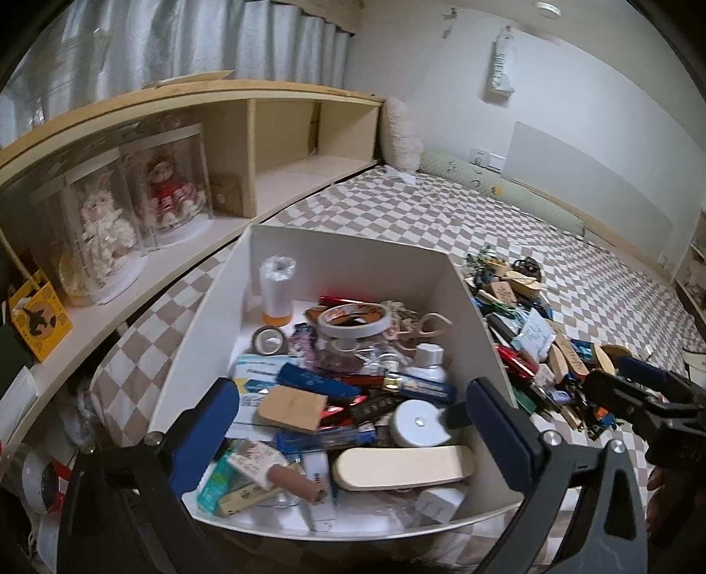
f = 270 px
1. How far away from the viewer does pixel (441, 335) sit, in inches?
About 12.6 in from the camera.
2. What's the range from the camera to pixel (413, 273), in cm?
Looks like 36.3 cm.
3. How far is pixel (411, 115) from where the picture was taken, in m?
Somewhere near 0.946 m.
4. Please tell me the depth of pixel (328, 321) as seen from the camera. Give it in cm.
About 34.3 cm.
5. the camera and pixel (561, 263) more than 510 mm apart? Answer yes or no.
yes
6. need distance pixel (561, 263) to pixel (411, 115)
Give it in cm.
Estimated: 79.6 cm.
